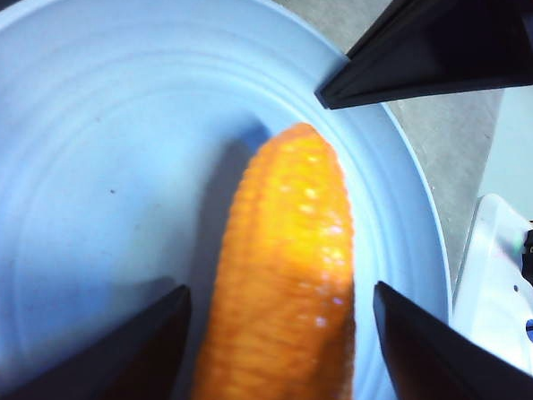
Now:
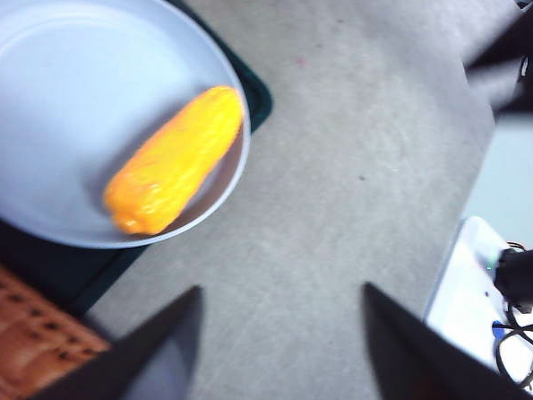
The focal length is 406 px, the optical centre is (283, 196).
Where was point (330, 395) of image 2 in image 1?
out of view
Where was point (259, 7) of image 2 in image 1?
out of view
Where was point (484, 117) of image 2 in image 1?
hidden
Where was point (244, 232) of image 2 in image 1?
hidden
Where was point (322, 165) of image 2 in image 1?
hidden
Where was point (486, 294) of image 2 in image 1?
[515, 288]
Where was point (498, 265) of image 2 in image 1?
[524, 250]
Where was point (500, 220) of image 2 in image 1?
[520, 196]
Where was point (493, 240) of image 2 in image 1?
[515, 221]
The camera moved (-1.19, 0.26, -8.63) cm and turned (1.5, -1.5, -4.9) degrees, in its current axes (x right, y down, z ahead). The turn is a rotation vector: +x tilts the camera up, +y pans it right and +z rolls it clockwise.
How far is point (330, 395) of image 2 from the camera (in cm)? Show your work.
Match in image 1: out of view, so can't triangulate
Depth ≈ 32.1 cm
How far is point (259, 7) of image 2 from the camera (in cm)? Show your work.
Match in image 1: out of view, so can't triangulate
Depth ≈ 40.9 cm
